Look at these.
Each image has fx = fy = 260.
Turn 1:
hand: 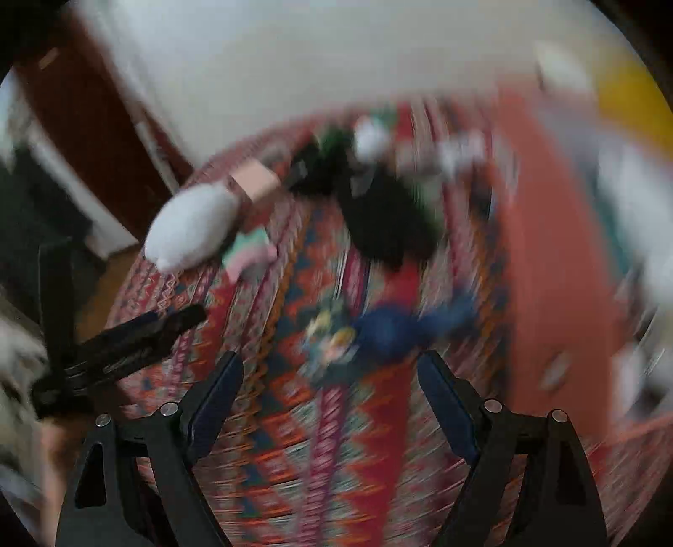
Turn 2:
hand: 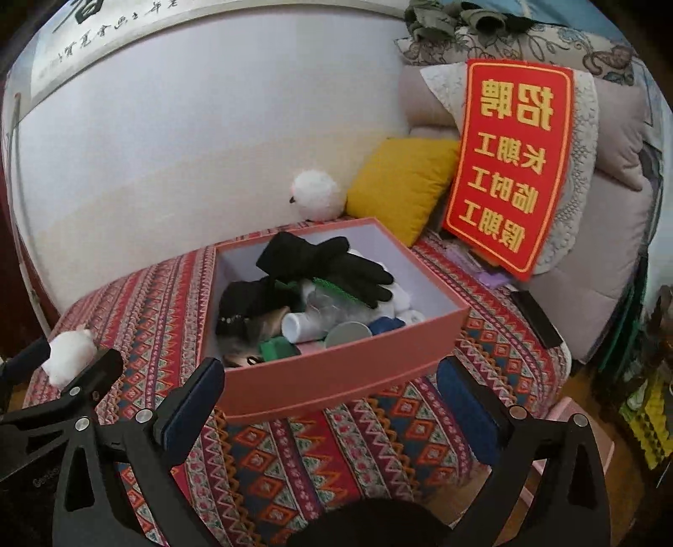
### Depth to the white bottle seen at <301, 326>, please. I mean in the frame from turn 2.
14.5 inches

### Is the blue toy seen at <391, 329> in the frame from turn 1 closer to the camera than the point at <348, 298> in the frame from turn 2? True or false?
True

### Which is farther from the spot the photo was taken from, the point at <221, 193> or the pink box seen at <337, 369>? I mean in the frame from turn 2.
The point at <221, 193>

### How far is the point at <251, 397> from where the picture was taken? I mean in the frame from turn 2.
11.1 inches

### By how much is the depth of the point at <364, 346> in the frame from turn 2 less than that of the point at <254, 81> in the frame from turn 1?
10.0 inches

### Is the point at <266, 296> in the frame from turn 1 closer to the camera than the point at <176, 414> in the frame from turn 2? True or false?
False

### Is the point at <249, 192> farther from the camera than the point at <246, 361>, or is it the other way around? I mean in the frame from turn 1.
The point at <249, 192>

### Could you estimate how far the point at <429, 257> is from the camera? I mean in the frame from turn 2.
25.7 inches

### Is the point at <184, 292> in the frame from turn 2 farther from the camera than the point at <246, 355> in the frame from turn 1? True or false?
True

